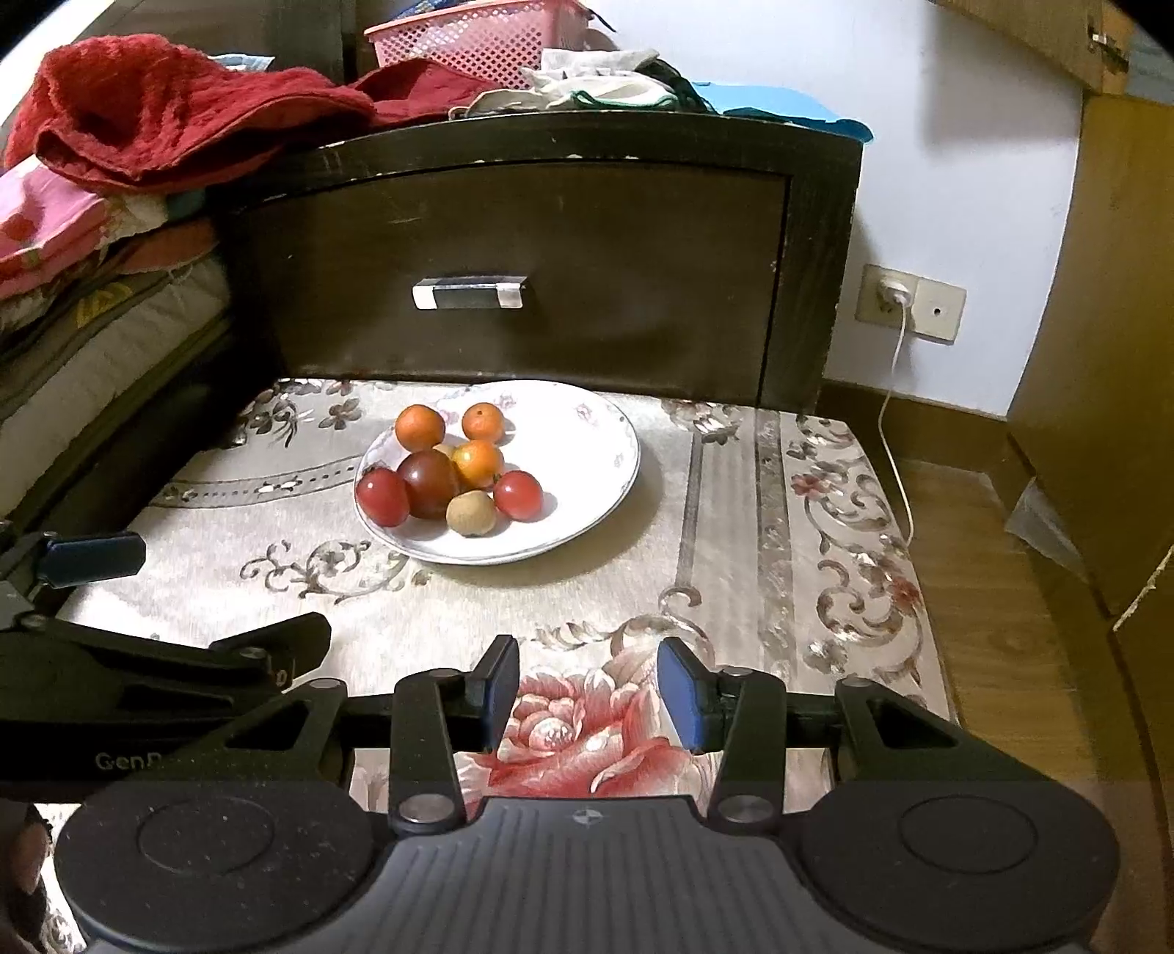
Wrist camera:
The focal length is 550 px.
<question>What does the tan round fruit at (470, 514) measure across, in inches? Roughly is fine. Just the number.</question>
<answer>1</answer>
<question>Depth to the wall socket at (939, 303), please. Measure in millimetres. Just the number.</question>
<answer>625</answer>
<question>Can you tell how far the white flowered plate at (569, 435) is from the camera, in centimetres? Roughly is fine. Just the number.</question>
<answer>37</answer>
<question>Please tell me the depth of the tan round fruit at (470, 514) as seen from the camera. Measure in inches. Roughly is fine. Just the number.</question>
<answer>12</answer>
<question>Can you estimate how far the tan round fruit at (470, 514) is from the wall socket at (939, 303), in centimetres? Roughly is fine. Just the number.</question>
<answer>73</answer>
